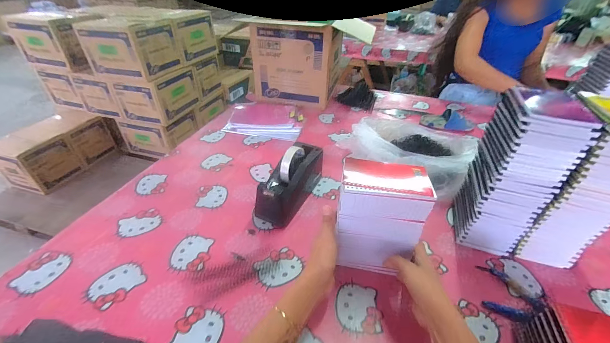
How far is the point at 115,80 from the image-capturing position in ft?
5.99

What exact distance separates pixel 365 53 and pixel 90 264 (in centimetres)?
211.8

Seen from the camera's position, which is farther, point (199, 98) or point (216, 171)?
point (199, 98)

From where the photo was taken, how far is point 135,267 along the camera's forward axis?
48.9 cm

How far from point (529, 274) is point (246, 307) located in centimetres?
51.5

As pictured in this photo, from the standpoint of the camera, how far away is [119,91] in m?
1.89

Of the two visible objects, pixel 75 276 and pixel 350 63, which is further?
pixel 350 63

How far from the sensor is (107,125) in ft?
6.98

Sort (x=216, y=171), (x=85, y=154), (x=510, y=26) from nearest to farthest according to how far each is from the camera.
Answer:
(x=216, y=171) → (x=510, y=26) → (x=85, y=154)

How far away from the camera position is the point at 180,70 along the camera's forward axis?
2.00 metres

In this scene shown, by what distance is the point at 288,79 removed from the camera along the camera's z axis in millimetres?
1025

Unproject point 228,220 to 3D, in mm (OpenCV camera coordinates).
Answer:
(-165, 107, 583)

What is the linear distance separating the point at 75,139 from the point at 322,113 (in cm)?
197.6

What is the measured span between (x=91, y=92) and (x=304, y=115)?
78.53 inches

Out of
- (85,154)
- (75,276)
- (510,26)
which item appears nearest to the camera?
(75,276)

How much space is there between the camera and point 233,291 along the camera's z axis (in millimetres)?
456

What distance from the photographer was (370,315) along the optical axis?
16.96 inches

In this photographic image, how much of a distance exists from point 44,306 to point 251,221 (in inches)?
13.90

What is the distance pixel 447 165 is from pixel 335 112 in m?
0.53

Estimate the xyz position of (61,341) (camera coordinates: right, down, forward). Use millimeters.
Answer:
(-350, 244, 386)

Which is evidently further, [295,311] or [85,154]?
[85,154]

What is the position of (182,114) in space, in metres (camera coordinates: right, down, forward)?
(-0.957, -0.446, 2.105)

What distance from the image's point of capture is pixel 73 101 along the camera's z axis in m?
2.16
